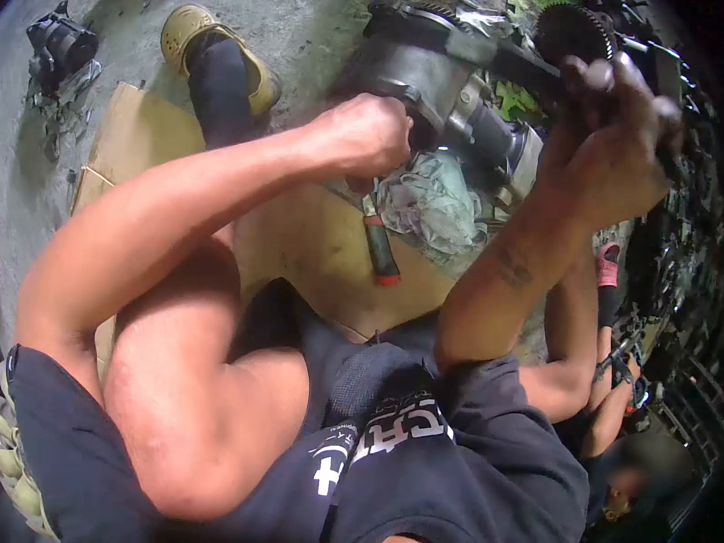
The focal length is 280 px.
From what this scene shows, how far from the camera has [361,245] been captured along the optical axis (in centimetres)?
47.9

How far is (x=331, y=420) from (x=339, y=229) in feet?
0.987

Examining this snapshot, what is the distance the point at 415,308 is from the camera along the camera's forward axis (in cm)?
52.9

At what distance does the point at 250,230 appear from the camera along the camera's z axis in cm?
44.0

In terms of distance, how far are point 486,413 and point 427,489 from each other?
0.098 m

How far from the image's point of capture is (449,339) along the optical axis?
276 mm

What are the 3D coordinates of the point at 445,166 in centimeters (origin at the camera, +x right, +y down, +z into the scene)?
(13.7, -16.8, 41.2)

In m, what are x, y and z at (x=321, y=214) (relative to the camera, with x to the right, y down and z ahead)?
(-0.067, -0.096, 0.457)

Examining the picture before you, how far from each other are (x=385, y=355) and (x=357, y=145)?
31.5cm

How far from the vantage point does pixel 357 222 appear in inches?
18.40

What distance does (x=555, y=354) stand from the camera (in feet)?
1.341

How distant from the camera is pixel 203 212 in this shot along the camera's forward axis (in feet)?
0.441

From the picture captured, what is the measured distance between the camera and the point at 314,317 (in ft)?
1.449

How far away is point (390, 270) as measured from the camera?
490 millimetres

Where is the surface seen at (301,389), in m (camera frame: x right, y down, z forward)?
(-0.066, 0.132, 0.287)
